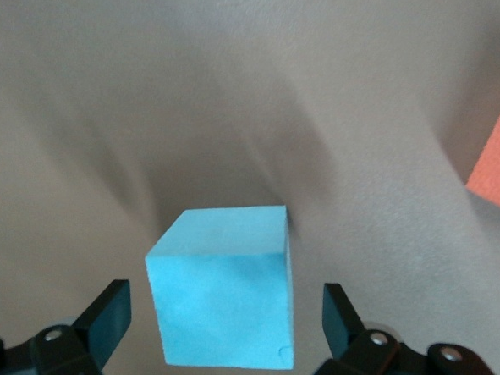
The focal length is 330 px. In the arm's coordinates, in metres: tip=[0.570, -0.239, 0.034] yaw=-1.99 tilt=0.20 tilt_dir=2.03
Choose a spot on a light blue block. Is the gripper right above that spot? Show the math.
Light blue block: pixel (224, 304)
Where the gripper would land: (227, 299)
Offset right in the picture ≈ 0.003 m
Offset up in the picture ≈ 0.011 m
Picture right, in the arm's axes = (cos(yaw), sin(yaw)) = (cos(-1.99), sin(-1.99)) = (-0.407, -0.913)
Picture up, in the arm's axes = (-sin(yaw), cos(yaw)) = (0.913, -0.407)
Move = offset right × picture right + offset up × picture up = 0.003 × (-0.407, -0.913) + 0.011 × (0.913, -0.407) = (0.009, -0.007) m
Goal = tip + move = (0.570, -0.239) + (0.009, -0.007) = (0.579, -0.246) m
Distance to move = √(0.009² + (-0.007)²) = 0.011 m
Lined up (within 0.02 m)? 0.011 < 0.02, so yes
